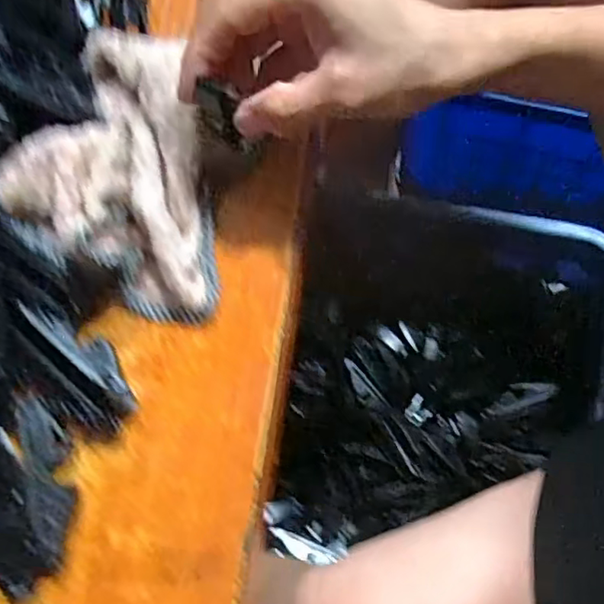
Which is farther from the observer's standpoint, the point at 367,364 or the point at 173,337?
the point at 367,364

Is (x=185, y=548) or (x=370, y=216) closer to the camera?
(x=185, y=548)

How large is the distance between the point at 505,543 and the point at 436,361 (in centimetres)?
23.8

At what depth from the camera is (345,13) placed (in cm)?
25.6

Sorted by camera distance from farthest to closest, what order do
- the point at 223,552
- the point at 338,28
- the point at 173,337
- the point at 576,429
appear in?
1. the point at 576,429
2. the point at 173,337
3. the point at 223,552
4. the point at 338,28

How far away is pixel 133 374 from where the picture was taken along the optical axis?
12.65 inches

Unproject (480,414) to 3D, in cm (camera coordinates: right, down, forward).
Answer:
(18.0, 11.4, 58.5)

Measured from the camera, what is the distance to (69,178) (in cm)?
30.6

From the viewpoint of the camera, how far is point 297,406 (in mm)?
671

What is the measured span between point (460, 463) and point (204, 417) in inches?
13.70

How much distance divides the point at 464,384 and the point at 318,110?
394 millimetres

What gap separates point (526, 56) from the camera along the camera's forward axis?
10.61 inches

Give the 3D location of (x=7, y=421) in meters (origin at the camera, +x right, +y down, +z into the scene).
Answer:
(-0.132, 0.057, 0.302)

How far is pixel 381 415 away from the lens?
23.72 inches

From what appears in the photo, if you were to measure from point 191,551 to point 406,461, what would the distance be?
0.326 m

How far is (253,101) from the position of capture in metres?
0.281

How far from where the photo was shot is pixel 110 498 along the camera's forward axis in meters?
0.306

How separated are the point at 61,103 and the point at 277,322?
140 millimetres

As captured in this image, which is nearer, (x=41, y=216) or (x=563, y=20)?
(x=563, y=20)

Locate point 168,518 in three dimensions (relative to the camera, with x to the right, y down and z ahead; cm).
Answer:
(-6.3, 10.6, 30.0)

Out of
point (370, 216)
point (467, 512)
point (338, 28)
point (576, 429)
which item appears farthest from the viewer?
point (370, 216)

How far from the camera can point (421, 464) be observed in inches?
22.66

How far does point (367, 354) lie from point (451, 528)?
24.4 cm
